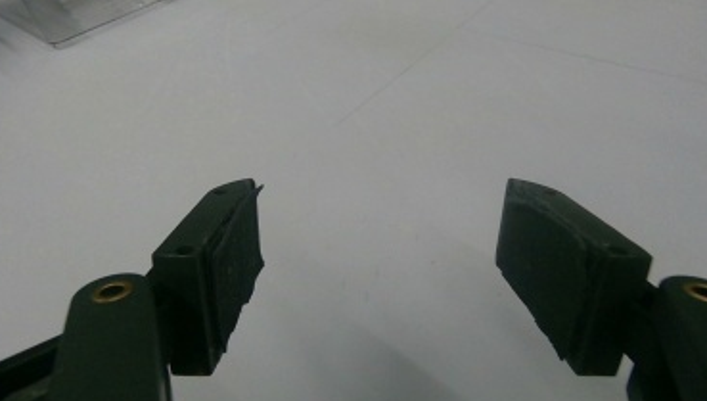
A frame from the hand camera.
How far is the point at (478, 254) from where the picture was taken? -> Around 6.2 in
How far into the scene is the point at (506, 18), counting from the camera? -> Around 11.5 in
the depth at the point at (464, 348)? -> Around 5.2 in
camera to the point at (177, 94) distance pls -> Around 10.1 in
I need to know which is nearer the camera, the point at (441, 352) or the point at (527, 261). -> The point at (527, 261)
How far from the camera would you say the point at (104, 210) is? -> Around 7.5 in
